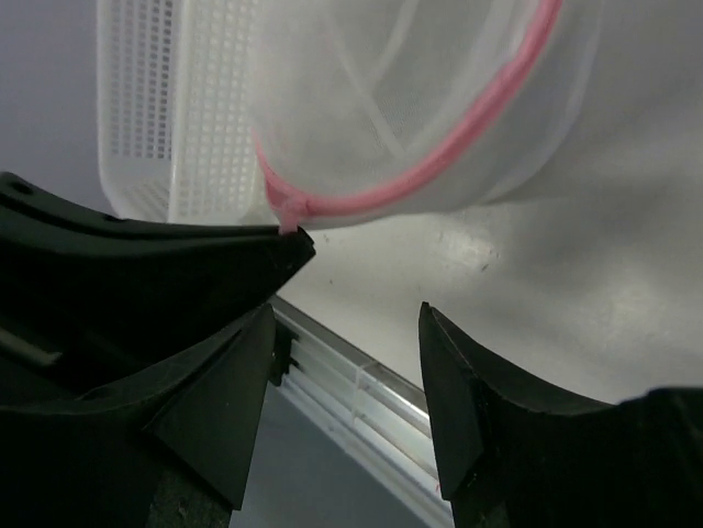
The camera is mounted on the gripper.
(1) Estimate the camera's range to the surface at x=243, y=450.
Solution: 11.4 centimetres
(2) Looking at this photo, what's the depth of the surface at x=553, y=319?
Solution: 25.3 centimetres
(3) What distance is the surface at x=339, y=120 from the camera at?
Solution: 16.3 centimetres
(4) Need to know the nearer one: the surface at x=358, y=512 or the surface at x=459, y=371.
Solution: The surface at x=459, y=371
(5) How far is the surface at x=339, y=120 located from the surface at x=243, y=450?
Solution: 11.7 centimetres
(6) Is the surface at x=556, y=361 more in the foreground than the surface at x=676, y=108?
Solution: No
